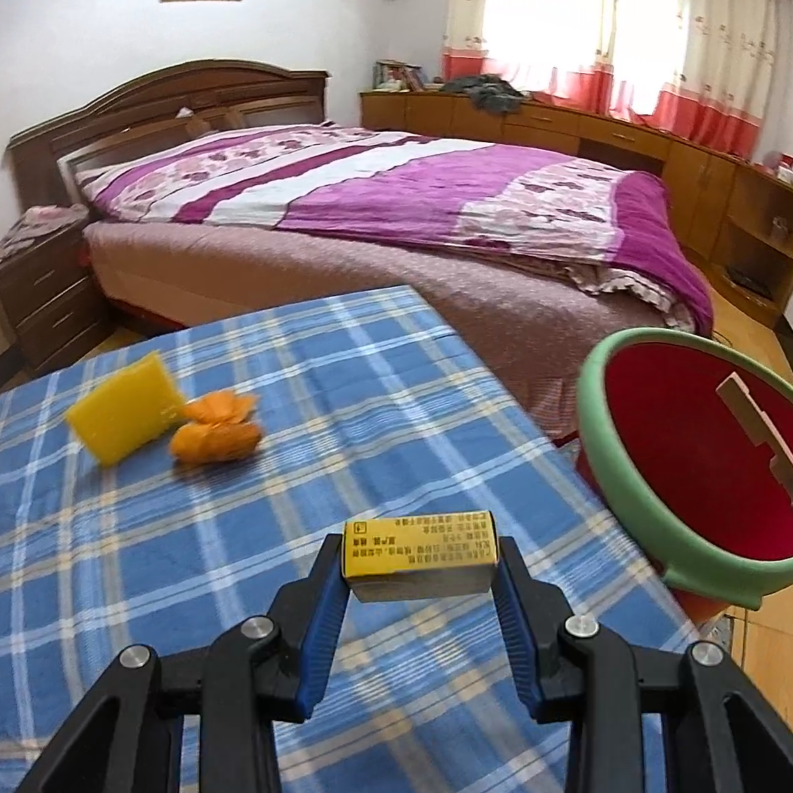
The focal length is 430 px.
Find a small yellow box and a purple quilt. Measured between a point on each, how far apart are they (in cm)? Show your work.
Small yellow box: at (428, 555), depth ≈ 10.6 cm
Purple quilt: at (533, 210), depth ≈ 73.9 cm
Offset across the image ≈ 52.0 cm
Depth offset = 73.9 - 10.6 = 63.3 cm
Total distance = sqrt(offset across the image^2 + depth offset^2) = sqrt(52.0^2 + 63.3^2) = 81.9 cm
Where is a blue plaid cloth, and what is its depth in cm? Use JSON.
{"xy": [421, 769], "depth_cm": 14.0}
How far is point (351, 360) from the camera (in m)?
0.336
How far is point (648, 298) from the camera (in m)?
0.592
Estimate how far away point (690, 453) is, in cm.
39.6
